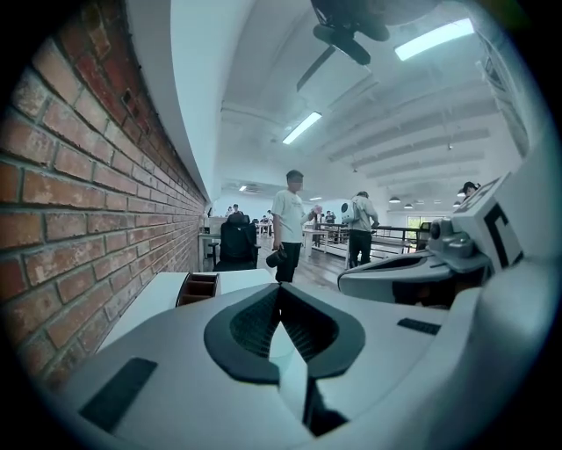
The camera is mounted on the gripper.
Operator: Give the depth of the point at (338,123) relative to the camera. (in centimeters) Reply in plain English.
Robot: The point at (338,123) appears at a camera distance of 238.6 centimeters.
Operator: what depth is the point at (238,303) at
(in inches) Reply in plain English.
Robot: The point at (238,303) sits 2.8 inches from the camera.
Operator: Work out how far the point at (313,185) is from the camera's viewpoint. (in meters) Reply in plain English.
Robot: The point at (313,185) is at a depth of 3.918 meters.
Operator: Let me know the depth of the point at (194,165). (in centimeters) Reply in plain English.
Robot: The distance from the camera to the point at (194,165) is 81.8 centimeters.
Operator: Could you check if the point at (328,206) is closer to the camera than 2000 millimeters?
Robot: no
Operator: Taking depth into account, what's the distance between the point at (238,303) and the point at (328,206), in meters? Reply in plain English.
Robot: From the point at (238,303) to the point at (328,206) it is 4.895 meters.
